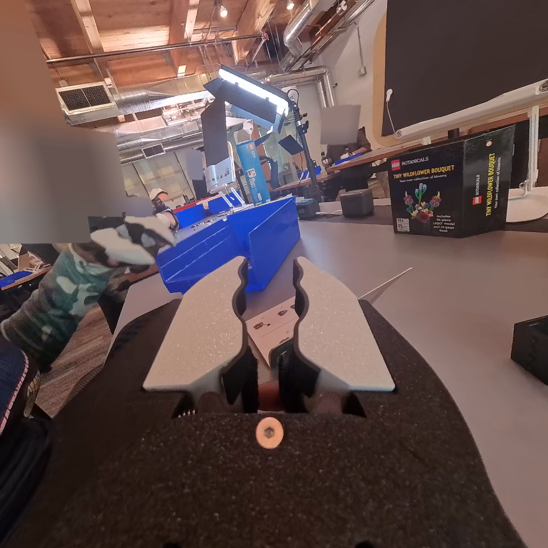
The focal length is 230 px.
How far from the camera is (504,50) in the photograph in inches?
11.97

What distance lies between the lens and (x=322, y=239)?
1.733 ft

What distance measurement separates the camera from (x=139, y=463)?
0.148ft

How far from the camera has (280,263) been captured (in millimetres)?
461

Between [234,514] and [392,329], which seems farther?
[392,329]

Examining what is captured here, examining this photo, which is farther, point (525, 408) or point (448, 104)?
point (448, 104)

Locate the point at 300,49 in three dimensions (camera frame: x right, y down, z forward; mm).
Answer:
(468, -3970, 4071)

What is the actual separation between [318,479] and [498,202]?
0.424 m

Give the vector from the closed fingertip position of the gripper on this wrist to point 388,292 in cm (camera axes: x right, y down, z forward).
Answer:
(14.2, 3.1, 13.7)

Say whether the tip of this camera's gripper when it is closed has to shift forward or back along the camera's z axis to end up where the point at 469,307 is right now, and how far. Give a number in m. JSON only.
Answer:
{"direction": "forward", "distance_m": 0.078}

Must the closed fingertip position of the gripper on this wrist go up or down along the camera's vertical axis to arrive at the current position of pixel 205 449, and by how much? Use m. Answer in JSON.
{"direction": "down", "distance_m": 0.044}

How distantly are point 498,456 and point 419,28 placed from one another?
58.4 centimetres

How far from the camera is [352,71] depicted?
4.607 meters

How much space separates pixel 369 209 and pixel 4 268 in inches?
227.03

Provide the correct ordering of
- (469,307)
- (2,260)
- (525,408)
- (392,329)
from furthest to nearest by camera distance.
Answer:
1. (2,260)
2. (469,307)
3. (525,408)
4. (392,329)

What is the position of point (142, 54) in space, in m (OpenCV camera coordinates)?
(-2.244, -3.749, 3.925)

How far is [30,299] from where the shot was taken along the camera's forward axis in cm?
35.3

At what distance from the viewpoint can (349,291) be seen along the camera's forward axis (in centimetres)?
10.0

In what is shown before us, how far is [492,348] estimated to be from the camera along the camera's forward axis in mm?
179

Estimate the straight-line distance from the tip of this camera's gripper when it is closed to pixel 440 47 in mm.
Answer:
488

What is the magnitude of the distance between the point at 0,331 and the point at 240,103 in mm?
930

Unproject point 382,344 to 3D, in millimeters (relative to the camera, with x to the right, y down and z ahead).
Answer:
(36, 23, 76)

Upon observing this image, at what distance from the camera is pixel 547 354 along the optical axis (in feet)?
0.455

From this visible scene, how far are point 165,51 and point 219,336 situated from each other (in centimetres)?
593.3

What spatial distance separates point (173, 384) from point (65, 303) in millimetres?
416

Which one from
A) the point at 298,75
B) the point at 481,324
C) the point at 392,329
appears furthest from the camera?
the point at 298,75

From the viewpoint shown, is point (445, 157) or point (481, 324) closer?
point (481, 324)
